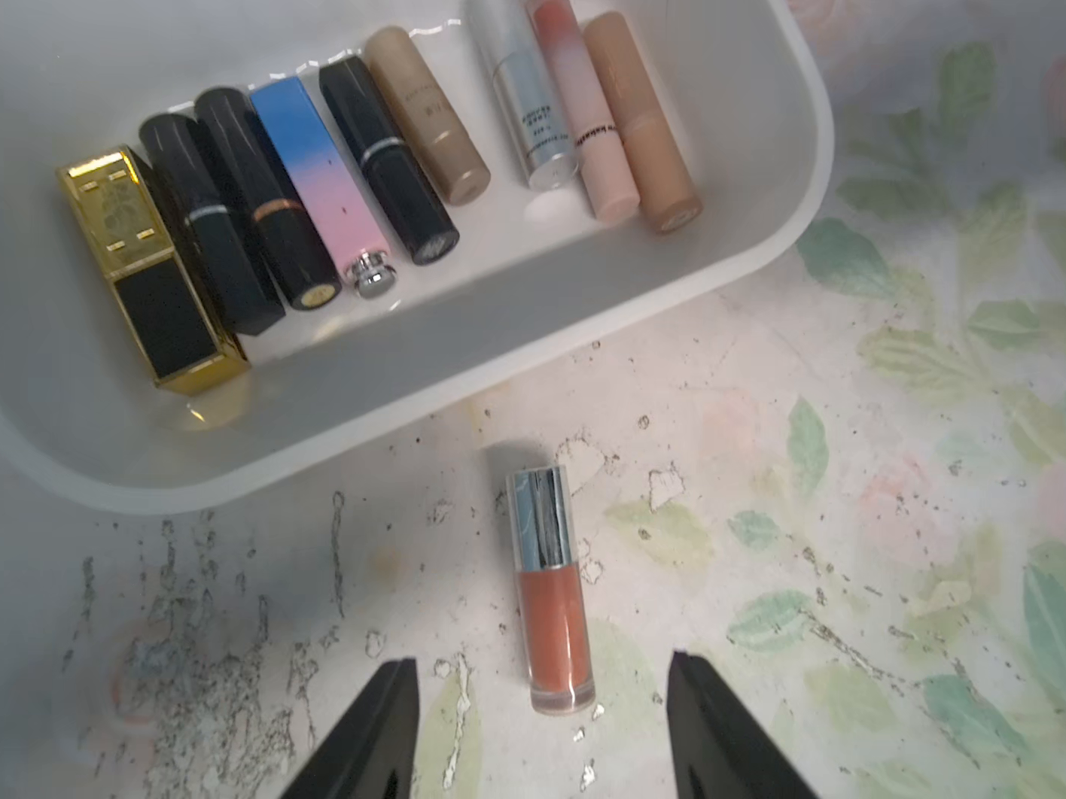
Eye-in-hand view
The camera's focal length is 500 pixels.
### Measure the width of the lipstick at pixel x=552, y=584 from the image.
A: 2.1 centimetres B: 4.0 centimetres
A: 2.1 centimetres

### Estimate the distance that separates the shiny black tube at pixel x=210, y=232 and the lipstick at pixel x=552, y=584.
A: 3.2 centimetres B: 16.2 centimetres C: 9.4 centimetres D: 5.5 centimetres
B: 16.2 centimetres

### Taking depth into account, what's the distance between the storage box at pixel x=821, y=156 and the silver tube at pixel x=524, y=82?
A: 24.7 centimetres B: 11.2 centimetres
B: 11.2 centimetres

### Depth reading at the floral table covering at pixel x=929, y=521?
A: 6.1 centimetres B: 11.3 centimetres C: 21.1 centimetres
C: 21.1 centimetres

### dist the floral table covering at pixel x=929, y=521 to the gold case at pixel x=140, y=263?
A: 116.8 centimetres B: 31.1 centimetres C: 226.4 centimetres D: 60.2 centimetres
B: 31.1 centimetres

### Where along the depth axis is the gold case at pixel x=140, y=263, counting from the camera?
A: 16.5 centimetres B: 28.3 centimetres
A: 16.5 centimetres

